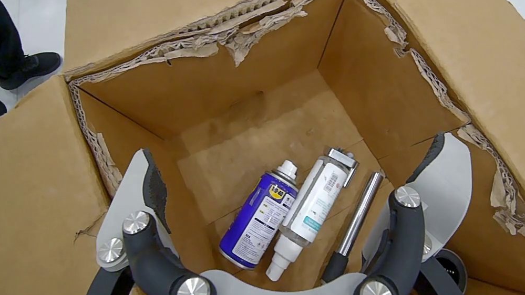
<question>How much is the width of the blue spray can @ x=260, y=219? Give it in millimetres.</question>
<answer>Probably around 42 mm.</answer>
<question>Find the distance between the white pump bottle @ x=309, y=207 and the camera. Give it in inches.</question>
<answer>About 10.3 in.</answer>
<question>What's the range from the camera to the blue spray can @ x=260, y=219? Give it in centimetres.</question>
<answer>Close to 25.0 cm.</answer>
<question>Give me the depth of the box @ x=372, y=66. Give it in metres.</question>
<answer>0.248 m or so.</answer>
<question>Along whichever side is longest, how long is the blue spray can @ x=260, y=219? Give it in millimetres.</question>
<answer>112 mm, roughly.</answer>
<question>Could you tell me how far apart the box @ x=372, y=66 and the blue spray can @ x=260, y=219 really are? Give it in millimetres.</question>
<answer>The distance is about 187 mm.</answer>
